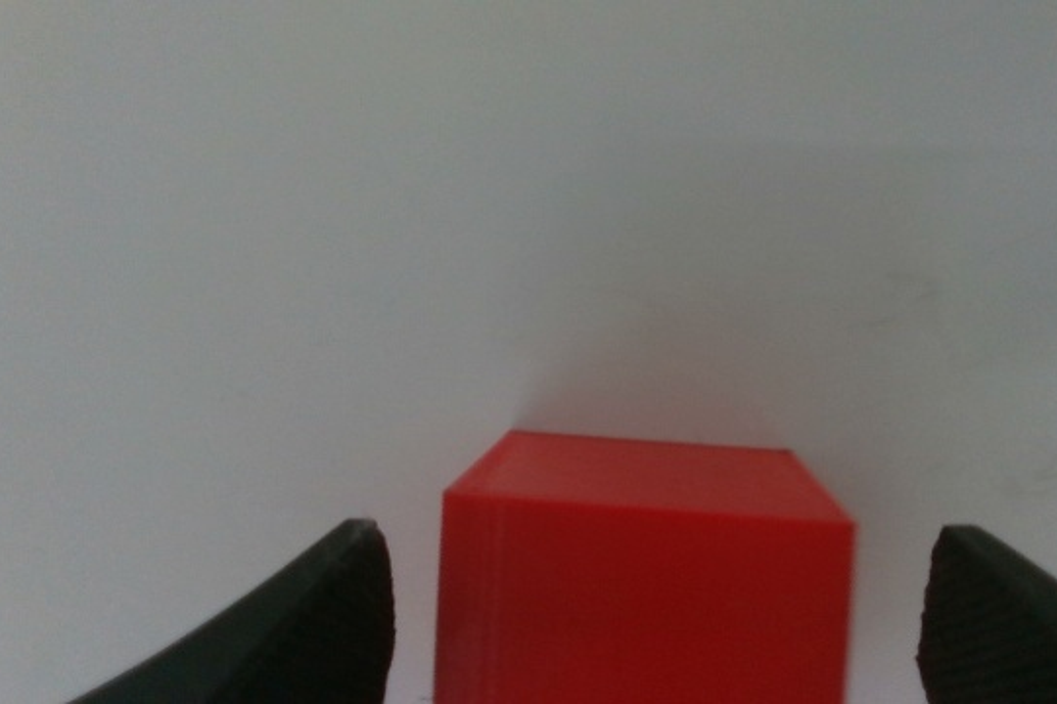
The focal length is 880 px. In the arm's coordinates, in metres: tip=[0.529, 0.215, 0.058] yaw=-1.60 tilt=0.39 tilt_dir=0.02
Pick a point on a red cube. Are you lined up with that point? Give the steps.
Red cube: pixel (644, 558)
Going straight down, the gripper lands at: (650, 595)
Gap right in the picture ≈ -0.001 m
Gap up in the picture ≈ 0.008 m
Picture right, in the arm's axes = (cos(yaw), sin(yaw)) = (cos(-1.60), sin(-1.60)) = (-0.029, -1.000)
Picture up, in the arm's axes = (-sin(yaw), cos(yaw)) = (1.000, -0.029)
Move = gap right × picture right + gap up × picture up = -0.001 × (-0.029, -1.000) + 0.008 × (1.000, -0.029) = (0.008, 0.001) m
Goal = tip + move = (0.529, 0.215) + (0.008, 0.001) = (0.537, 0.216) m
Length of the move = √(0.008² + 0.001²) = 0.008 m
Lined up (within 0.02 m)? 0.008 < 0.02, so yes
